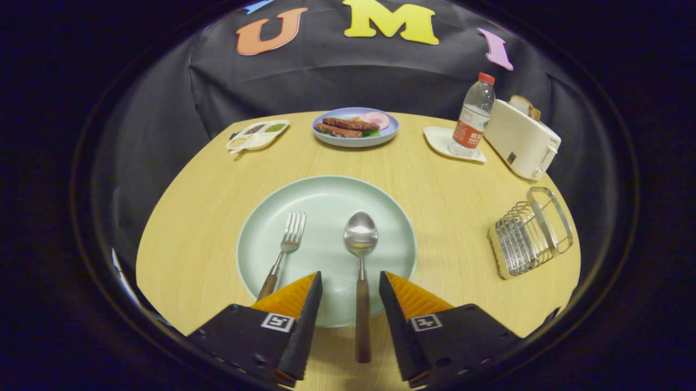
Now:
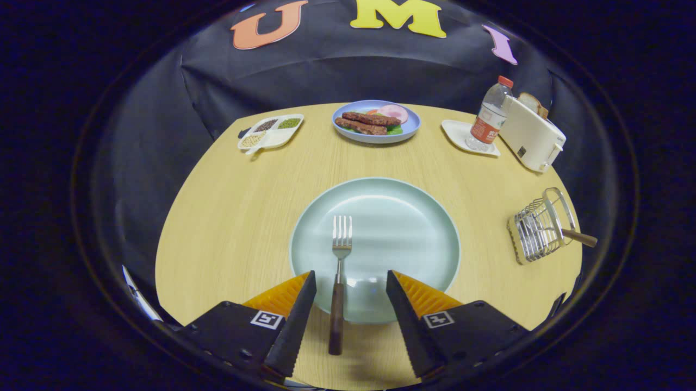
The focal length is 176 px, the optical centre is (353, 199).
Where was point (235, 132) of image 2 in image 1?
[228, 134]
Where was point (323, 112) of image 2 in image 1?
[309, 118]
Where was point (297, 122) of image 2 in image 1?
[282, 127]
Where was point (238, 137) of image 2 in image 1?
[229, 138]
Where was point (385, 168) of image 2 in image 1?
[353, 170]
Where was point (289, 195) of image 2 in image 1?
[257, 192]
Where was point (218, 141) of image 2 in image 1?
[212, 141]
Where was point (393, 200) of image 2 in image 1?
[352, 200]
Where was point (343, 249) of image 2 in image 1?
[290, 244]
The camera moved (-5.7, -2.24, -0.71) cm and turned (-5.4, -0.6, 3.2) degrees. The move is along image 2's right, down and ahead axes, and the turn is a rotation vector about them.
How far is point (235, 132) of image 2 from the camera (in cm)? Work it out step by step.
Same point in image 1: (228, 134)
Lens distortion: too large to triangulate
Estimated depth ~ 45.5 cm
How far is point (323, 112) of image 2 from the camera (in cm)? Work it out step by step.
Same point in image 1: (309, 118)
Lens distortion: too large to triangulate
Estimated depth ~ 45.8 cm
